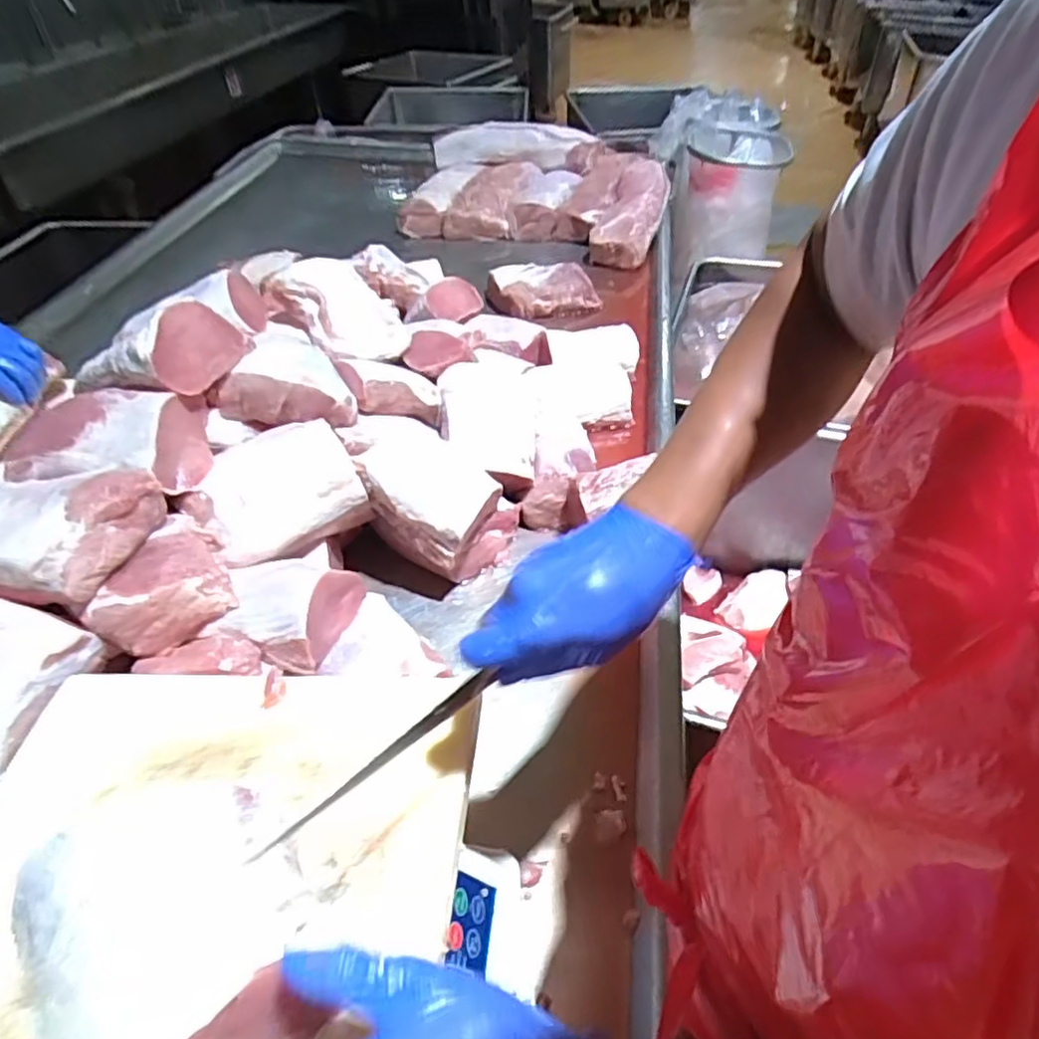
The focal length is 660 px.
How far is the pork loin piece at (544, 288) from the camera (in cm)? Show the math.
Endpoints: (486, 296), (597, 292)
Actual span ≈ 21.2 cm
Apparent span = √((597 - 486)² + (296 - 292)²) = 111 px
Distance from the camera = focal length × actual span / apparent span = 660 × 21.2 / 111 = 126.1 cm
